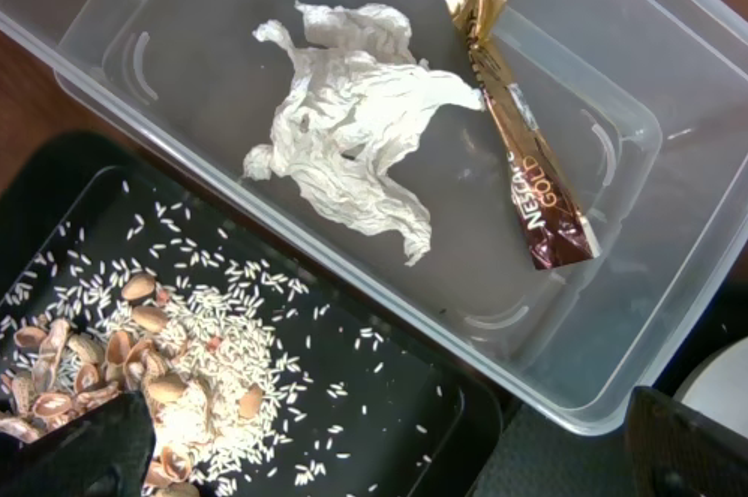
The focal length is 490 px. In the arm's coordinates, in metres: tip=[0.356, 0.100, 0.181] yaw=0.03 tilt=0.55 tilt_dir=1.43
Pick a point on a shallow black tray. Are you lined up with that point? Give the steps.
Shallow black tray: at (66, 192)
Spot straight below the gripper: (356, 330)
Gap right in the image ≈ -0.160 m
Gap up in the image ≈ 0.075 m
Image right, in the arm's axes = (cos(yaw), sin(yaw)) = (cos(0.03), sin(0.03)) = (1.000, 0.030)
Image up, in the arm's axes = (-sin(yaw), cos(yaw)) = (-0.030, 1.000)
Move = gap right × image right + gap up × image up = -0.160 × (1.000, 0.030) + 0.075 × (-0.030, 1.000) = (-0.162, 0.070) m
Target = tip + move = (0.356, 0.100) + (-0.162, 0.070) = (0.194, 0.170) m
Length of the move = √((-0.162)² + 0.070²) = 0.176 m
Lined up (within 0.02 m)? 0.176 ≥ 0.02, so no
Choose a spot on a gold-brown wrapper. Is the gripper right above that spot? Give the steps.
Gold-brown wrapper: at (562, 243)
Spot straight below the gripper: (356, 330)
Gap right in the image ≈ 0.113 m
Gap up in the image ≈ 0.051 m
Image right, in the arm's axes = (cos(yaw), sin(yaw)) = (cos(0.03), sin(0.03)) = (1.000, 0.030)
Image up, in the arm's axes = (-sin(yaw), cos(yaw)) = (-0.030, 1.000)
Move = gap right × image right + gap up × image up = 0.113 × (1.000, 0.030) + 0.051 × (-0.030, 1.000) = (0.111, 0.054) m
Target = tip + move = (0.356, 0.100) + (0.111, 0.054) = (0.467, 0.154) m
Length of the move = √(0.111² + 0.054²) = 0.123 m
Lined up (within 0.02 m)? 0.123 ≥ 0.02, so no
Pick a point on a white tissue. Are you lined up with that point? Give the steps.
White tissue: at (366, 98)
Spot straight below the gripper: (356, 330)
Gap right in the image ≈ 0.002 m
Gap up in the image ≈ 0.119 m
Image right, in the arm's axes = (cos(yaw), sin(yaw)) = (cos(0.03), sin(0.03)) = (1.000, 0.030)
Image up, in the arm's axes = (-sin(yaw), cos(yaw)) = (-0.030, 1.000)
Move = gap right × image right + gap up × image up = 0.002 × (1.000, 0.030) + 0.119 × (-0.030, 1.000) = (-0.002, 0.119) m
Target = tip + move = (0.356, 0.100) + (-0.002, 0.119) = (0.354, 0.219) m
Length of the move = √((-0.002)² + 0.119²) = 0.119 m
Lined up (within 0.02 m)? 0.119 ≥ 0.02, so no
